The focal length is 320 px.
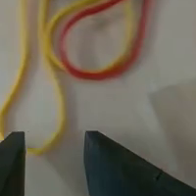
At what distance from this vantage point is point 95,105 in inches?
4.70

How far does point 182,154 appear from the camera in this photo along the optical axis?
114 mm

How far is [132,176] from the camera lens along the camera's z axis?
2.97 inches

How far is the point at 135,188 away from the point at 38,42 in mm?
76

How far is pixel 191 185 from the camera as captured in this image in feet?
0.367

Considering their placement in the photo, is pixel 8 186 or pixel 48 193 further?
pixel 48 193

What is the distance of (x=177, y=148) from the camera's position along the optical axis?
0.378 ft

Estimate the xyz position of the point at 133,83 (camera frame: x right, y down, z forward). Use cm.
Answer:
(1.2, -0.5, 12.1)

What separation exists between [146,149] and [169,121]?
1.2 cm

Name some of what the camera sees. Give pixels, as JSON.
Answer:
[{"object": "yellow band", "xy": [42, 50]}]

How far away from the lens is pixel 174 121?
11.8 cm

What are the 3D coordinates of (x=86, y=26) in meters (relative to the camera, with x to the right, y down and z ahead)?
(-0.005, -0.029, 0.127)

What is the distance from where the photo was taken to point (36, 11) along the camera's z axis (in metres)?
0.130

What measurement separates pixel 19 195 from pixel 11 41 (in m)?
0.068

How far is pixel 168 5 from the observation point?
130 mm

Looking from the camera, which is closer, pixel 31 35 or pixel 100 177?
pixel 100 177

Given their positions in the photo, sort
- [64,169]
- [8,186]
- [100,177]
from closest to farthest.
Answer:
[8,186]
[100,177]
[64,169]

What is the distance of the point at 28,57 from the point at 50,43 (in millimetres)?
10
